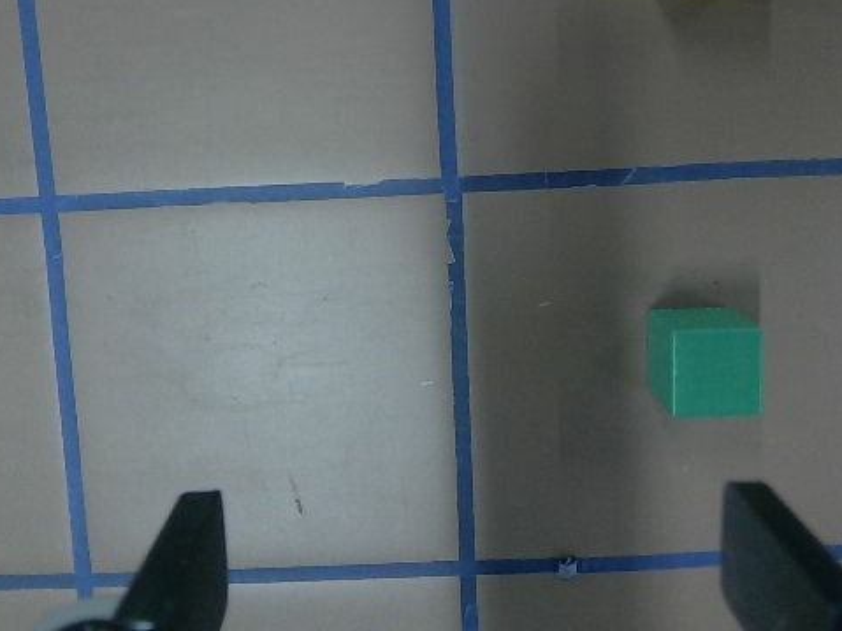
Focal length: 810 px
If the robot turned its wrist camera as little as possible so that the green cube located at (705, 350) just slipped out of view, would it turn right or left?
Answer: left
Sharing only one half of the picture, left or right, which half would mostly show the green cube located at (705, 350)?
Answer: right
